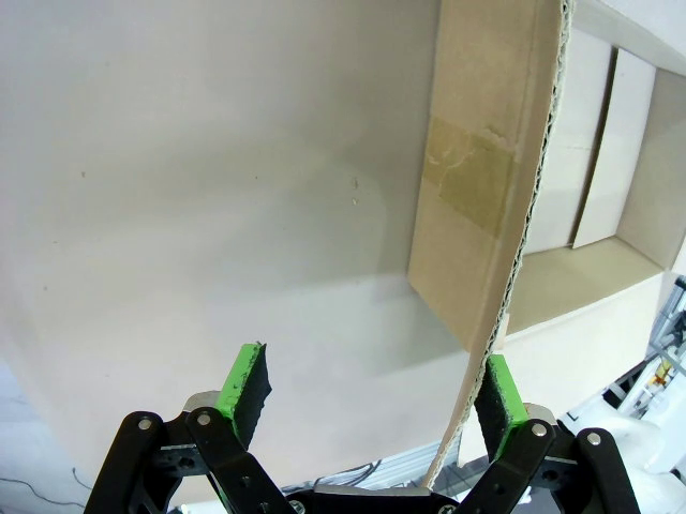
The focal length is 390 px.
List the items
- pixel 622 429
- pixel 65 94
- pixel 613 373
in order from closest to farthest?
pixel 65 94 < pixel 613 373 < pixel 622 429

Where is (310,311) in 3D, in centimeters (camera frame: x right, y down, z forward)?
(-2.8, 4.1, 32.8)

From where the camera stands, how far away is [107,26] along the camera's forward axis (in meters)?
0.167

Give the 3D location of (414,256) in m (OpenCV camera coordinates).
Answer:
(0.059, -0.005, 0.323)

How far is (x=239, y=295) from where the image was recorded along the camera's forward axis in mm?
296

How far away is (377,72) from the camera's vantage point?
0.794 ft

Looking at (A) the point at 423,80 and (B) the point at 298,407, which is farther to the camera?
(B) the point at 298,407

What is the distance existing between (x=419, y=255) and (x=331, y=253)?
72mm

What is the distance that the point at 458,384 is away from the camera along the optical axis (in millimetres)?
483

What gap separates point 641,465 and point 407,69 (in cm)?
89.3

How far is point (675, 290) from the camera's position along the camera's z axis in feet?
4.107

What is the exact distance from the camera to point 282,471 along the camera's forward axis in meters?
0.453

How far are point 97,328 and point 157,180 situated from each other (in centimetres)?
13.4

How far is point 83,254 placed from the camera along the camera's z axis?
0.761 ft

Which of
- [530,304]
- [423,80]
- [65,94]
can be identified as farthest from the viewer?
[530,304]

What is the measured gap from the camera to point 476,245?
223 mm

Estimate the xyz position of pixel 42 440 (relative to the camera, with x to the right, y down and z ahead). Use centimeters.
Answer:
(-32.5, 19.2, 29.7)

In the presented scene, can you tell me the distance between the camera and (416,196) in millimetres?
305

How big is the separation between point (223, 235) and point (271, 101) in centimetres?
9.8

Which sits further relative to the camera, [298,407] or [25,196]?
[298,407]

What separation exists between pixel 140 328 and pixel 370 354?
0.221m

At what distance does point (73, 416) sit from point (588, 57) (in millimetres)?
611

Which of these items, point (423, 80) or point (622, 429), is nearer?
point (423, 80)
